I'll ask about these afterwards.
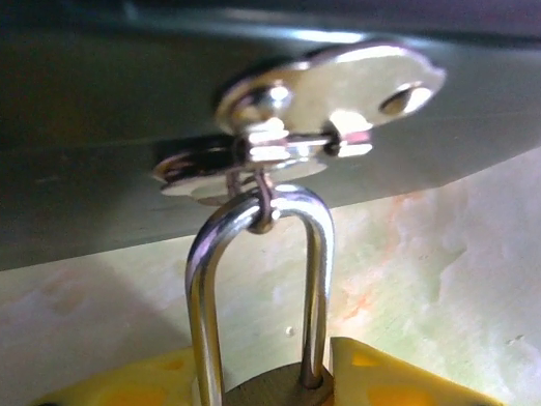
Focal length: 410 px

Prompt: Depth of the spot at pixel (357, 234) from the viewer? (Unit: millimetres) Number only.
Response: 132

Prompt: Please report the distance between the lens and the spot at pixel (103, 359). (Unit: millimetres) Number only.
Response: 89

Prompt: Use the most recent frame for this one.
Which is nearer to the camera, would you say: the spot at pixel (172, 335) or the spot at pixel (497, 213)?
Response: spot at pixel (172, 335)

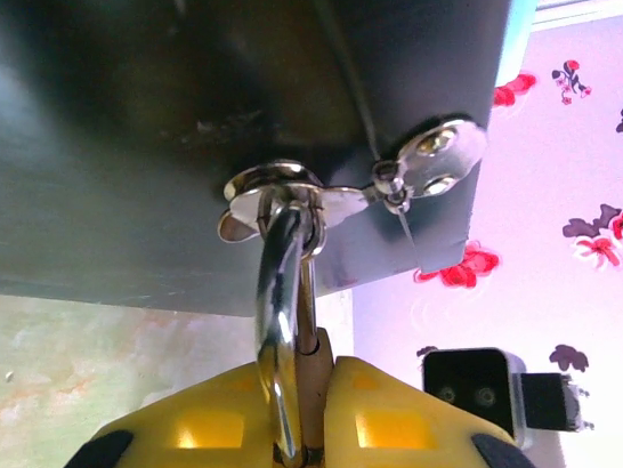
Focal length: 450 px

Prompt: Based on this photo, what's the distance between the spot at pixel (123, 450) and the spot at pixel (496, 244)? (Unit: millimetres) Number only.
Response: 638

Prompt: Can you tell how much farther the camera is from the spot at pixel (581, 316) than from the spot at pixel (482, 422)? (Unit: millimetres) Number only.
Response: 518

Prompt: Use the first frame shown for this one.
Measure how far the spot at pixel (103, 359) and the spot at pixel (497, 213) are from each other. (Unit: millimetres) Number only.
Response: 156

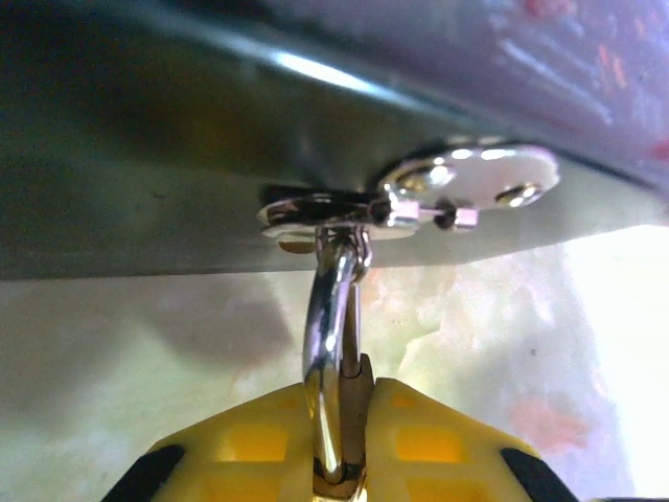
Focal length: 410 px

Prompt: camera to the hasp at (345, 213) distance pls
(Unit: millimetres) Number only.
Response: 67

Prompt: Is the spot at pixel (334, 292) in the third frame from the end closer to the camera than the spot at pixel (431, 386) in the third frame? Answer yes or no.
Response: Yes.

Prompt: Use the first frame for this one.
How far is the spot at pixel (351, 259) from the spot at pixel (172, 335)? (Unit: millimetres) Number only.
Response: 60

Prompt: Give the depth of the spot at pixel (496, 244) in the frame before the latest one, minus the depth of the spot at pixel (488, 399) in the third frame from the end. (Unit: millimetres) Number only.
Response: 565

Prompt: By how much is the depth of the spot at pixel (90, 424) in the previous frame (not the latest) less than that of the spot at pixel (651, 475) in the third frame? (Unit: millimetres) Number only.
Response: 96

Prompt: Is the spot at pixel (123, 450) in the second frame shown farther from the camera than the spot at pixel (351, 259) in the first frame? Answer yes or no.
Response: No.

